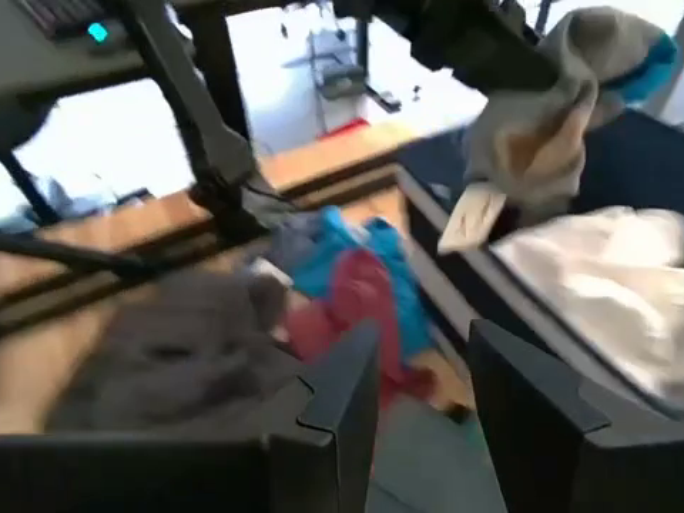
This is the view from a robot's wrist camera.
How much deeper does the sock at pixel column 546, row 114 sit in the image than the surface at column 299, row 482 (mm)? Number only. 187
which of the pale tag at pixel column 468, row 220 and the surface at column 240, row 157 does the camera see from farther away surface at column 240, row 157
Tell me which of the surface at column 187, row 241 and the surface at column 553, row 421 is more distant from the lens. surface at column 187, row 241
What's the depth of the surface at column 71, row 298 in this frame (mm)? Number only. 661
